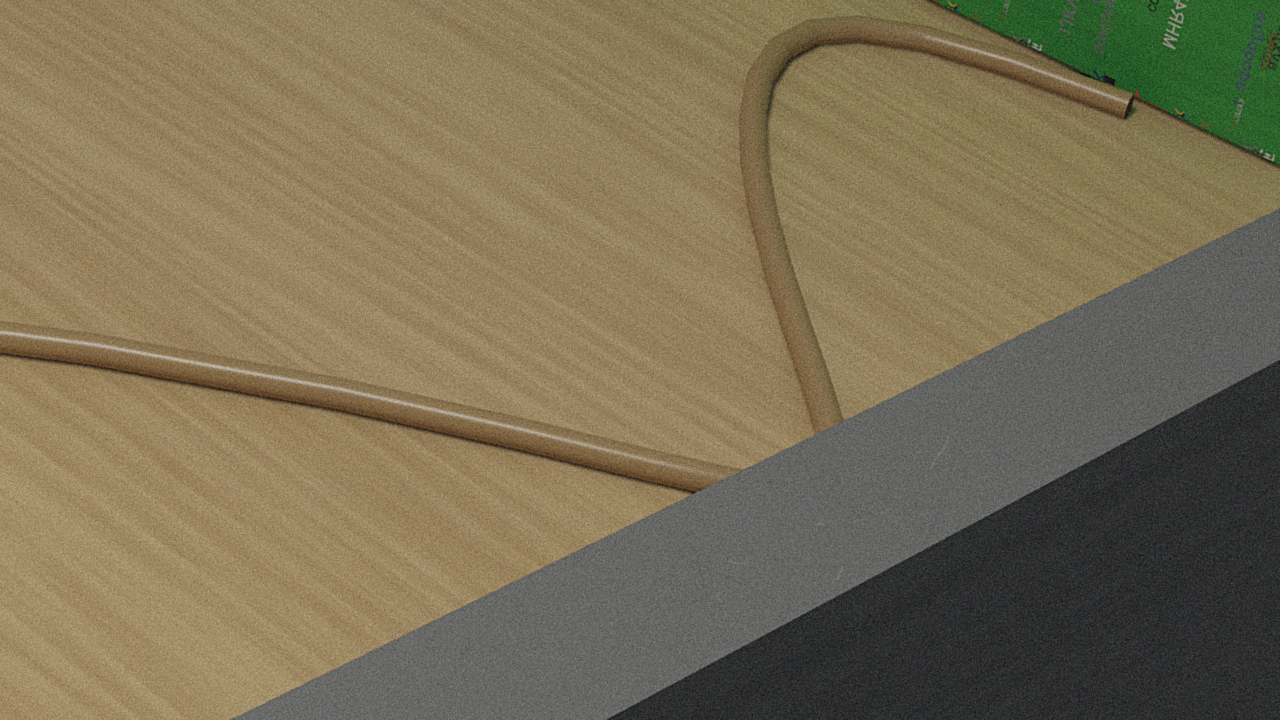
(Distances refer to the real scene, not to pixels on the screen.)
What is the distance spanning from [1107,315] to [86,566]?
0.228 m

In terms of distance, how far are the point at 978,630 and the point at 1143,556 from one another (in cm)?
3.1

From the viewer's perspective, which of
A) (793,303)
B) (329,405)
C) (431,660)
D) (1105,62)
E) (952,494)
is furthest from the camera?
(1105,62)

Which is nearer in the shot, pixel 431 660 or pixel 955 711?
pixel 431 660

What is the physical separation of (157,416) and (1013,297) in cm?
17.2

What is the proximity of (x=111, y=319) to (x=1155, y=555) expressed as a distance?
28.2 centimetres

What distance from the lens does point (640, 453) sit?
65.6 cm

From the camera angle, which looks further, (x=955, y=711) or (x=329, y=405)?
(x=329, y=405)

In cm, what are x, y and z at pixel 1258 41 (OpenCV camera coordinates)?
(12.4, -6.4, 78.3)

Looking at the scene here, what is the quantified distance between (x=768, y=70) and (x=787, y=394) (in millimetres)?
111

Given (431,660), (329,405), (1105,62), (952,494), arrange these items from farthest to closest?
(1105,62) > (329,405) > (952,494) > (431,660)

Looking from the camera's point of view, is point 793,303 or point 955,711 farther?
point 793,303

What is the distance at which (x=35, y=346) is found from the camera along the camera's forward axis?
65.6 centimetres

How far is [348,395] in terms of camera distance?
0.658 m

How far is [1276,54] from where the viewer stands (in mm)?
781

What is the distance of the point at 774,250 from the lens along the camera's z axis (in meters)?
0.720

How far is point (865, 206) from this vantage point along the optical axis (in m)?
0.750

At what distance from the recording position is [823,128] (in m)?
0.774

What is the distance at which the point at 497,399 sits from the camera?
26.45 inches

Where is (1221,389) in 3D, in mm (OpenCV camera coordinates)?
(64, 3, 426)

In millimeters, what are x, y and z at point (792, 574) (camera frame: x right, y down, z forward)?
(15, 21, 383)

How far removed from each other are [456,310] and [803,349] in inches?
2.45

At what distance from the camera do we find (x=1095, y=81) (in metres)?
0.799
